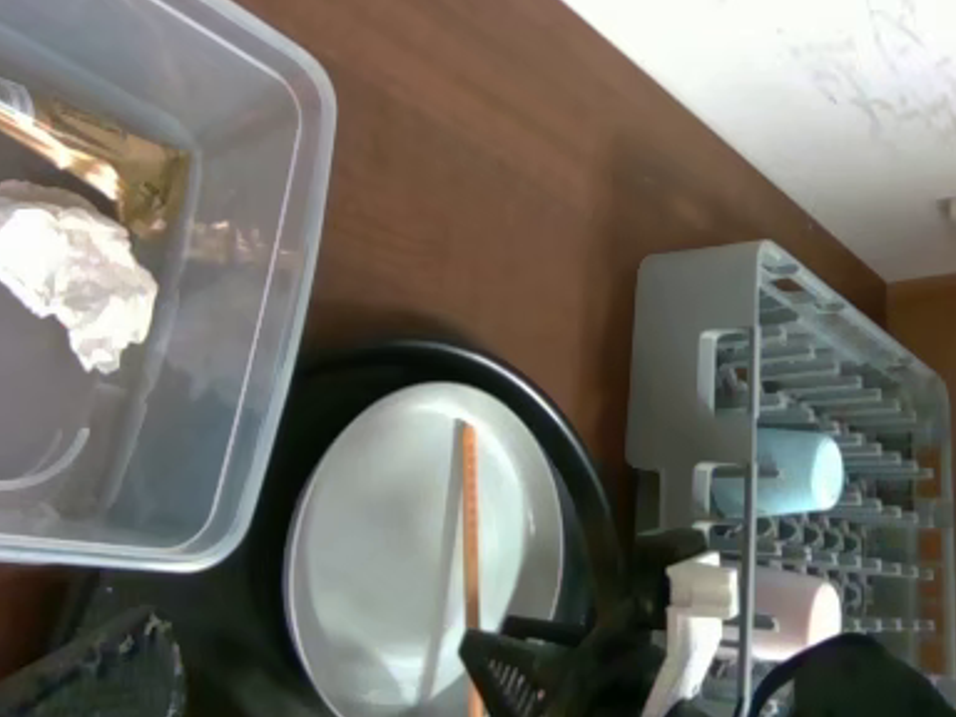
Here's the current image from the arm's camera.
Quick one: is the plate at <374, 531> leftward of the tool tip? yes
Is the gold foil wrapper at <138, 170> left or right of the gripper, and by how much? Roughly is fine. Probably 174 millimetres left.
How far should the end effector advance along its axis to be level with the plate? Roughly is fine. About 267 millimetres, forward only.
The gold foil wrapper at <138, 170> — how far ahead of the fingertips along the approach axis? Roughly is fine. Approximately 247 millimetres.
